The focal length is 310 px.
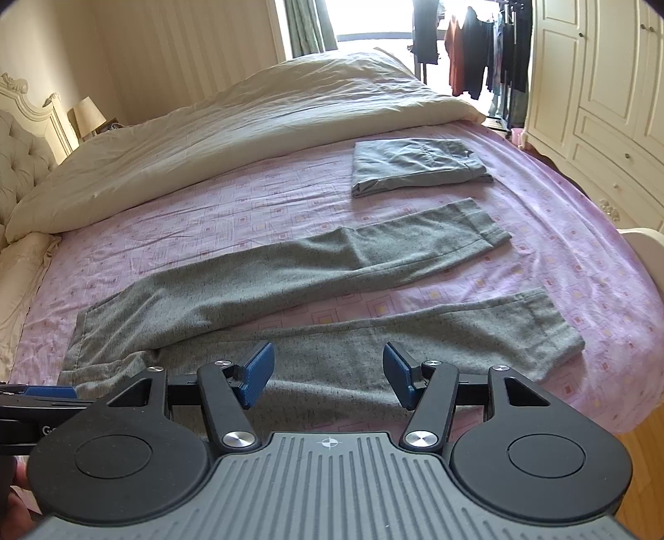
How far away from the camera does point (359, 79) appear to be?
102.3 cm

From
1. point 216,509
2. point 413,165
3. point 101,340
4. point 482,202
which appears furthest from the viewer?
point 413,165

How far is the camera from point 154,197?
0.788m

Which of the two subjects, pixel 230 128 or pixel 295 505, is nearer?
pixel 295 505

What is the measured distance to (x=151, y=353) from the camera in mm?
398

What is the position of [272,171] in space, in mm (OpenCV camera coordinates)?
(-146, -272, 756)

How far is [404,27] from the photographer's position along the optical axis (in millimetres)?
1976

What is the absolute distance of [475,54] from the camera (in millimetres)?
1519

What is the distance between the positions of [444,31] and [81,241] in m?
2.464

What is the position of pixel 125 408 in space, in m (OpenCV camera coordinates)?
(-0.051, 0.033, 0.060)

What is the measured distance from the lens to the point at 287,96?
103.6cm

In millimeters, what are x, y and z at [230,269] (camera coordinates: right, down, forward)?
(-171, -13, 518)

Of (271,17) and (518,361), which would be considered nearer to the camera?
(518,361)

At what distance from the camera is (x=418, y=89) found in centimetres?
93.0

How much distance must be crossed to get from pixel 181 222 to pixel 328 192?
35.7 centimetres

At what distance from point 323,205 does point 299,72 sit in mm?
848

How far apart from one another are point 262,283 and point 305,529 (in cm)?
46.4

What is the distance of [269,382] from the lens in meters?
0.353

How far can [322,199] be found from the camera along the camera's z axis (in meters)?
0.628

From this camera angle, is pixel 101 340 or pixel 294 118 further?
pixel 294 118

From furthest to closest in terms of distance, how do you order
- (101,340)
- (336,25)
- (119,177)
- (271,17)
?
(336,25), (271,17), (119,177), (101,340)

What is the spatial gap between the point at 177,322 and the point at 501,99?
2604 millimetres

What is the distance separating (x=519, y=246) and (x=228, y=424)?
1.763 feet
